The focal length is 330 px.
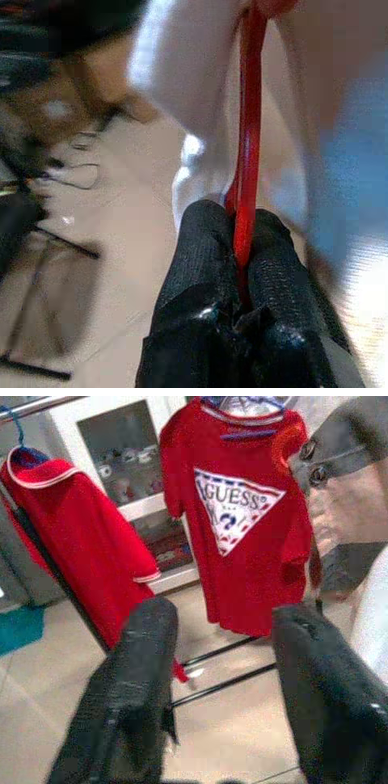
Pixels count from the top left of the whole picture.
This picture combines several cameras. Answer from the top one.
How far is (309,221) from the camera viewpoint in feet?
0.288

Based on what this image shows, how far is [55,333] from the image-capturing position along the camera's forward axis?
0.935 meters

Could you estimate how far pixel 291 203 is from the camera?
93 mm

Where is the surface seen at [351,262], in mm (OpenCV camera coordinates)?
(38, 16, 78)

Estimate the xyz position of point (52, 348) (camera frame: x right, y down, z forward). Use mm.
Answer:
(-389, 426, 910)

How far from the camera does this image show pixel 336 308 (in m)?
0.078

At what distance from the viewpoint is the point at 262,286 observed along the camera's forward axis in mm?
62

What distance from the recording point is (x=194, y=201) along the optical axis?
3.72 inches

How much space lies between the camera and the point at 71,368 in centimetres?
86.8

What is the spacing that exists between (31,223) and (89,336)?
0.347m

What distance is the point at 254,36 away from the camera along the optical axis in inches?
2.56

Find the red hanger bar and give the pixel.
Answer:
(249, 154)
